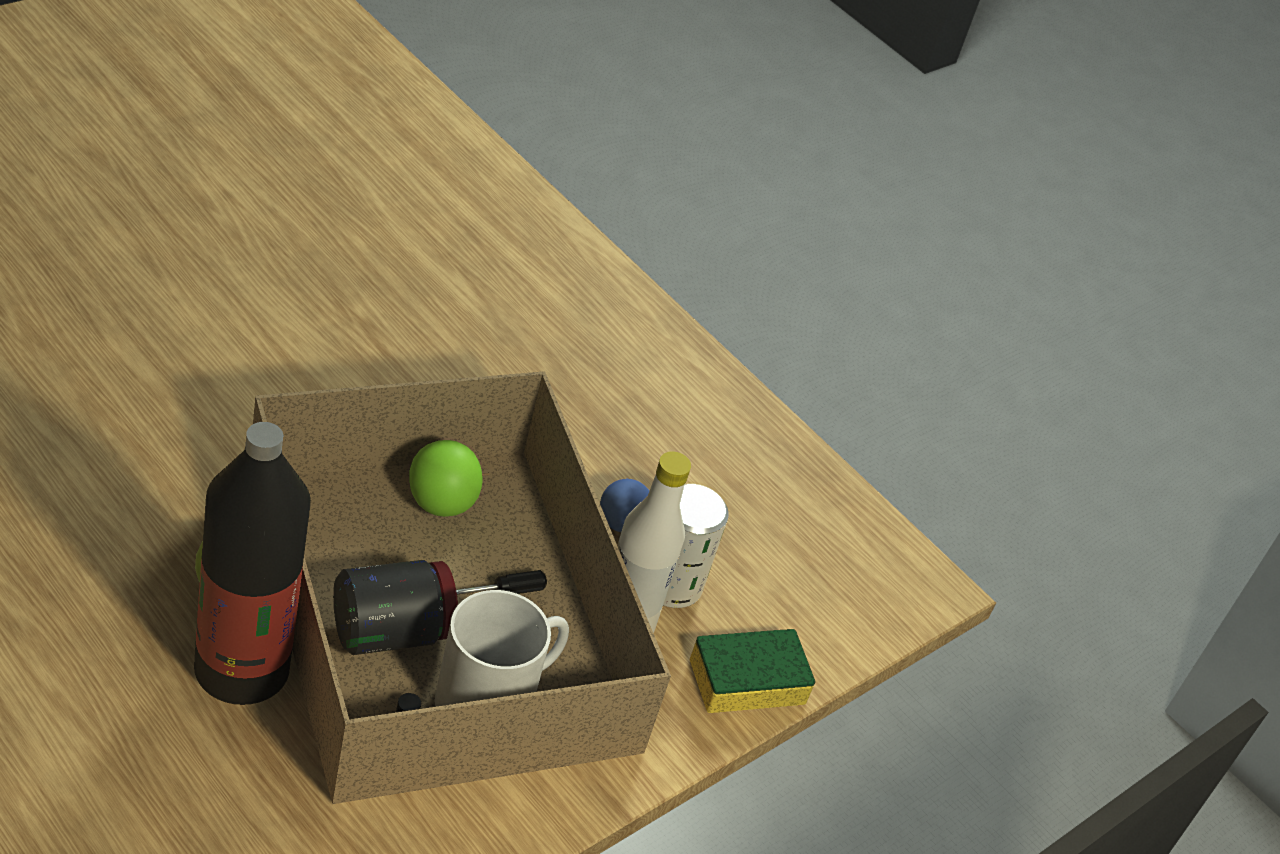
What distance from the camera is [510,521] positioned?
2.007 meters

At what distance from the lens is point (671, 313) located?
230.0 centimetres

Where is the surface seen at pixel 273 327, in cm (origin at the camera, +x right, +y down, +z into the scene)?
(-40.6, -11.0, 214.4)

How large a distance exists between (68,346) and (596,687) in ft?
2.401

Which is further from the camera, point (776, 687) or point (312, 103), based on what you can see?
point (312, 103)

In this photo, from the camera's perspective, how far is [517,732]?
173.8 centimetres

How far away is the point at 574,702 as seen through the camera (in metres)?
1.733

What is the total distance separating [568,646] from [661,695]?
6.43 inches

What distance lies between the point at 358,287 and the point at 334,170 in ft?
0.704

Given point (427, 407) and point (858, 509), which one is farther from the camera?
point (858, 509)

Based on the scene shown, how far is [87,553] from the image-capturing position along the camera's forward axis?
1.869 meters

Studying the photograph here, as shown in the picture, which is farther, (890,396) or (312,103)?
(890,396)

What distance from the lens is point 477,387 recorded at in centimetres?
198.4

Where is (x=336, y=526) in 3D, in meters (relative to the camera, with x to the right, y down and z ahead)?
(-0.306, 0.100, 1.954)

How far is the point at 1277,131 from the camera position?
14.479ft

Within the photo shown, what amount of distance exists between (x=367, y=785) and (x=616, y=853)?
1.019 meters

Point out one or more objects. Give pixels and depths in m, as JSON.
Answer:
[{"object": "screwdriver", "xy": [514, 583], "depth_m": 1.922}, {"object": "sponge", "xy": [751, 670], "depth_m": 1.886}]

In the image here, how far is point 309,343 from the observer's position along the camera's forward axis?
84.17 inches
